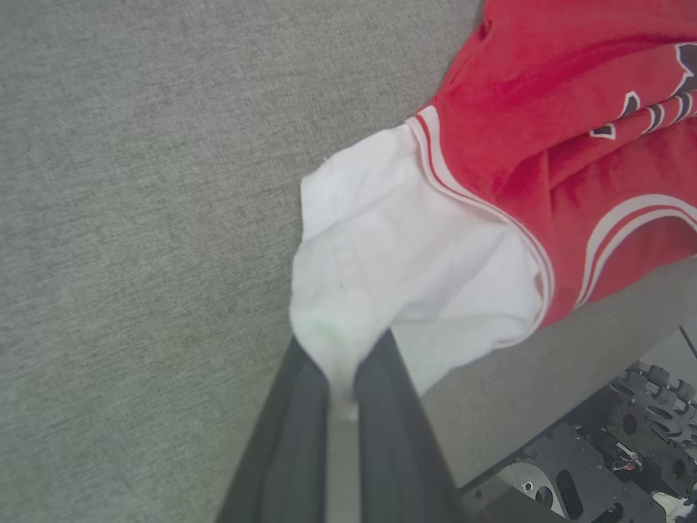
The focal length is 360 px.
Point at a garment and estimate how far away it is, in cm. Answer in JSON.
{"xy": [573, 171], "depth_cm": 18.3}
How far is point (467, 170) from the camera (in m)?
0.17
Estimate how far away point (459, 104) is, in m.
0.17
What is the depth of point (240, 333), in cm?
14.2
